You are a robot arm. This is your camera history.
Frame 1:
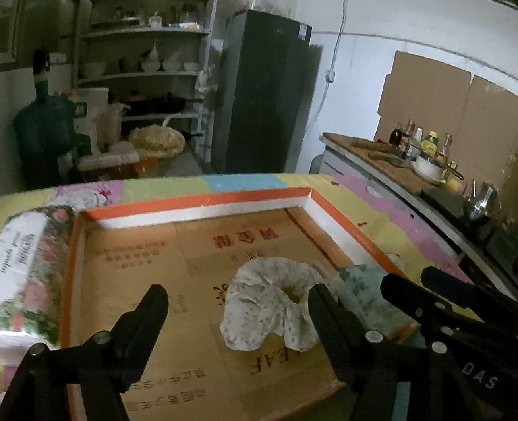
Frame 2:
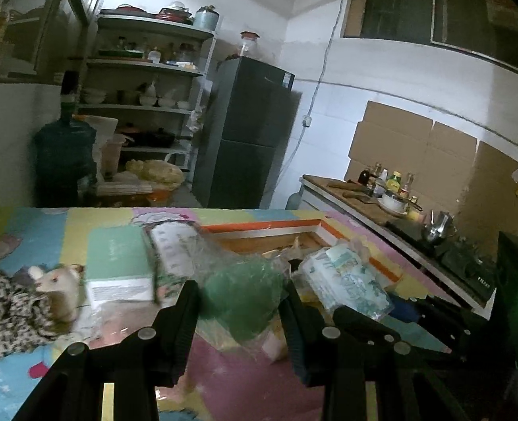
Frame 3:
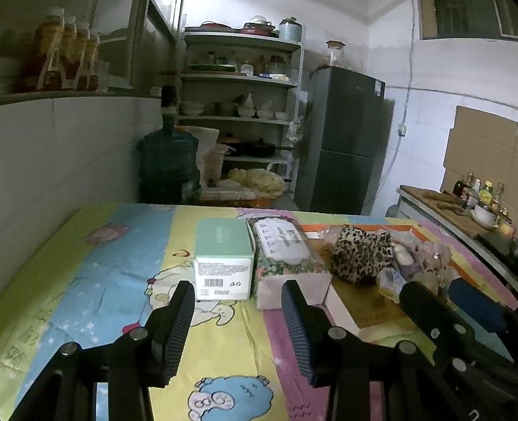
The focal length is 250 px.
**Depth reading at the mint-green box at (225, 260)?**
25.0cm

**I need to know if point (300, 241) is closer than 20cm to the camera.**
no

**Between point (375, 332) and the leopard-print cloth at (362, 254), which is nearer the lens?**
point (375, 332)

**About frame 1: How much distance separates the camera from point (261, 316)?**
15.2cm

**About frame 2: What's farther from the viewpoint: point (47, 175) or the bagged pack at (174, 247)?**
point (47, 175)

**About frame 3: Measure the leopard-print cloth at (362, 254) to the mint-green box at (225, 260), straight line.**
20.4cm

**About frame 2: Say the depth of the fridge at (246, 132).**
198.9cm

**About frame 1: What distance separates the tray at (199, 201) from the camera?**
26.9cm

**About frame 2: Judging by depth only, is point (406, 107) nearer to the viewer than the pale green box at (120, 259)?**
no

